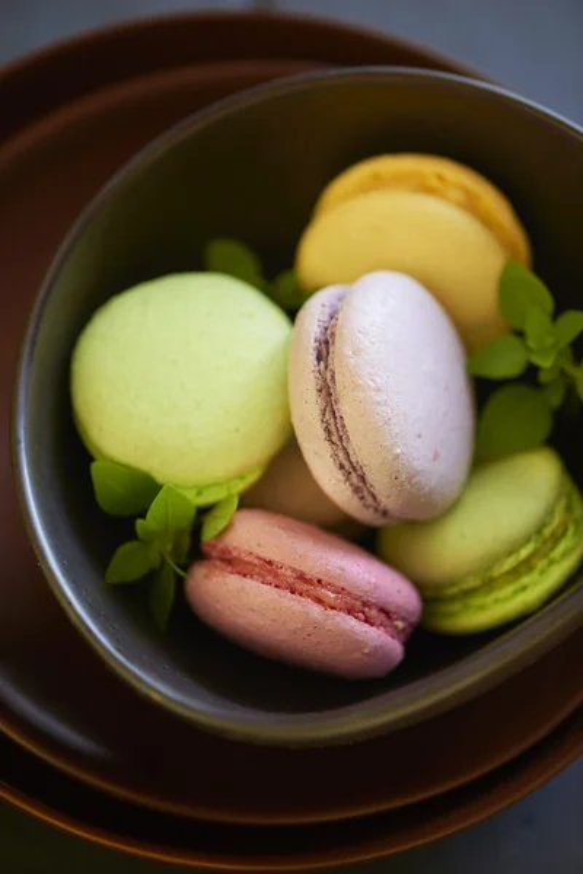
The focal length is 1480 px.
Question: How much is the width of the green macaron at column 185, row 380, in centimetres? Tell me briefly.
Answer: Best guess: 4 cm.

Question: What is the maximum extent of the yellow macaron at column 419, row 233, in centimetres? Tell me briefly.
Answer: Roughly 5 cm at its longest.

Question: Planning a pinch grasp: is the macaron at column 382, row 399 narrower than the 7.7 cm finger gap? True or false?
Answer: true

